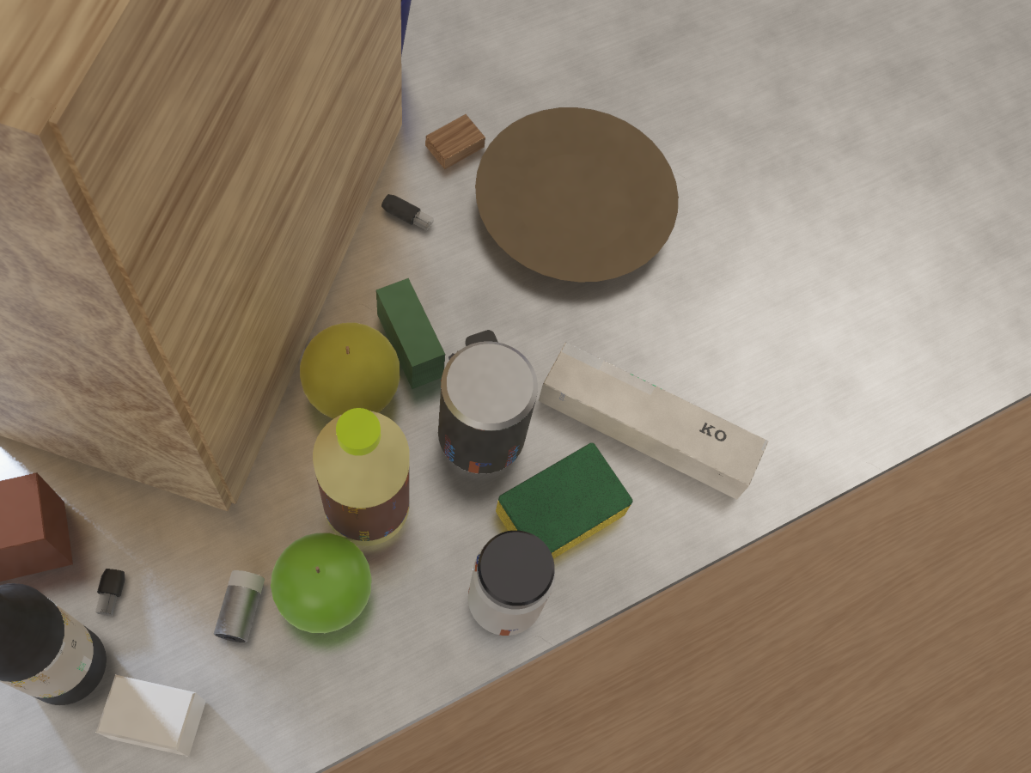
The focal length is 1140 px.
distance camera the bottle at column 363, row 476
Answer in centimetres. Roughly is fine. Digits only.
79
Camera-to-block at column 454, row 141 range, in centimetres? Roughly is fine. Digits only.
106
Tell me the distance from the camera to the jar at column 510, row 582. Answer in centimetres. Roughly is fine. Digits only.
81
